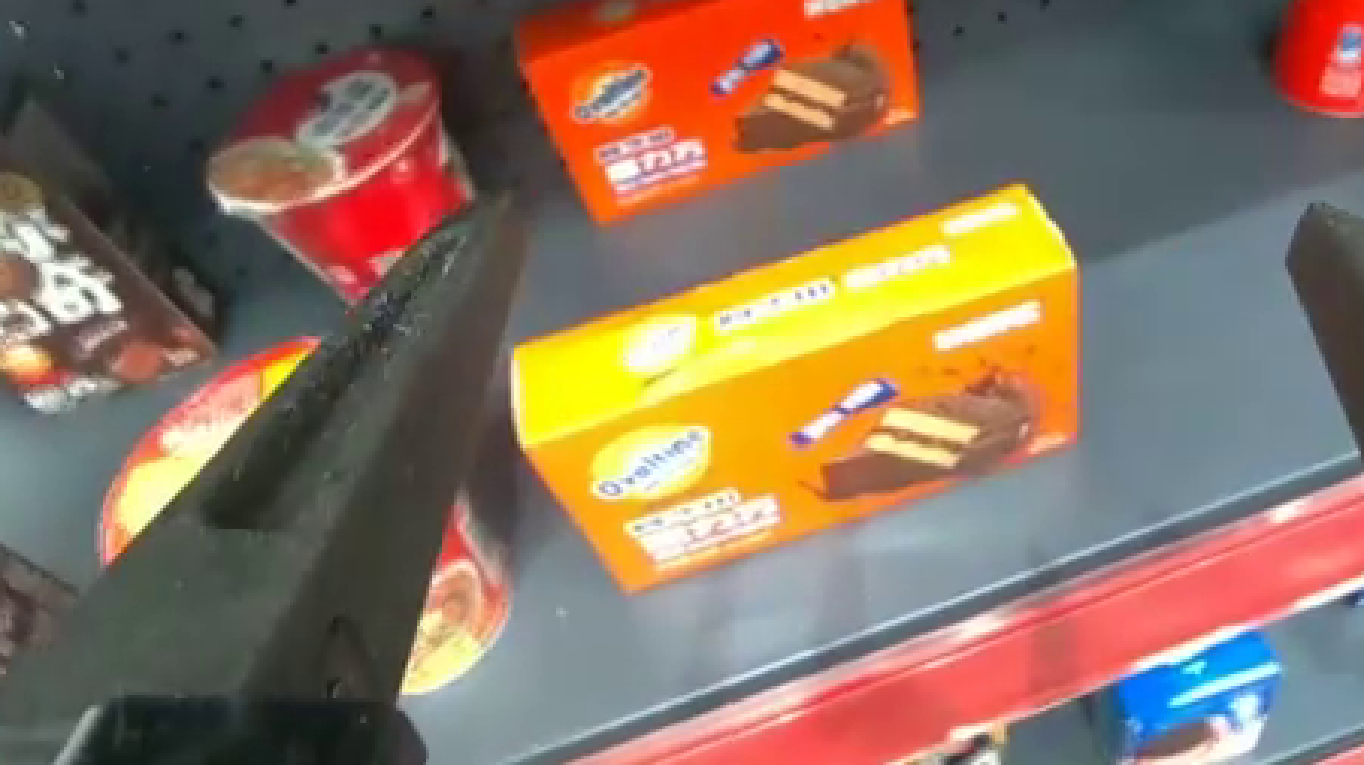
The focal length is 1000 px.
object length the orange cake box at (745, 412): 17 centimetres
camera-to-orange cake box at (745, 412) distance: 30 centimetres
